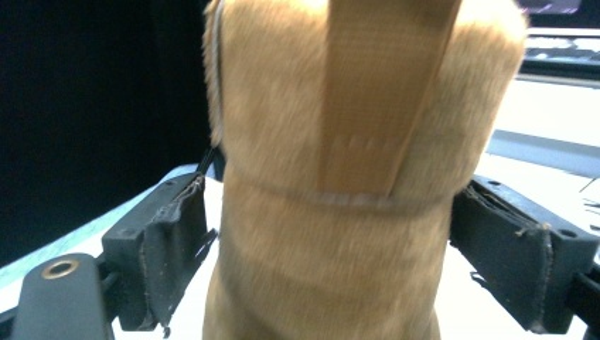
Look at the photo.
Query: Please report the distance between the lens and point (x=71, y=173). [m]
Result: about 1.05 m
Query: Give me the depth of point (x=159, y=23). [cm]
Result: about 117 cm
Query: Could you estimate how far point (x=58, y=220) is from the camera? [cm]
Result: about 104 cm
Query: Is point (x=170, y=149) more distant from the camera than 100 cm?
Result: yes
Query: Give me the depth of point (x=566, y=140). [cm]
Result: about 130 cm
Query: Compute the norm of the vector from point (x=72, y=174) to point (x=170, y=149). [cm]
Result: about 44 cm
